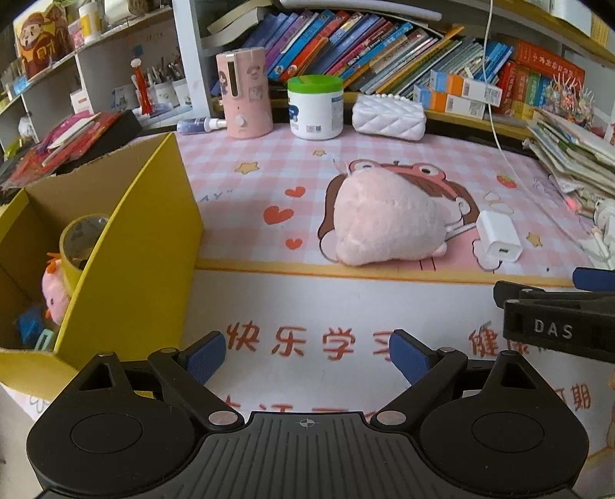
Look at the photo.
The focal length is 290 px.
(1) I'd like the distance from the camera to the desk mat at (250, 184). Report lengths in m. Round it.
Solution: 0.36 m
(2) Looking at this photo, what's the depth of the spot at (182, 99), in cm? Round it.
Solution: 65 cm
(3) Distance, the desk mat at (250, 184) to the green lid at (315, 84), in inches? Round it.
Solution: 8 in
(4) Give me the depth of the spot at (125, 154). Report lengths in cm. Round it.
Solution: 22 cm
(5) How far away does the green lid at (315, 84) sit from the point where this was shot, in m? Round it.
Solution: 0.38 m
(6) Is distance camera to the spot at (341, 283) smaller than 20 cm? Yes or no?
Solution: no
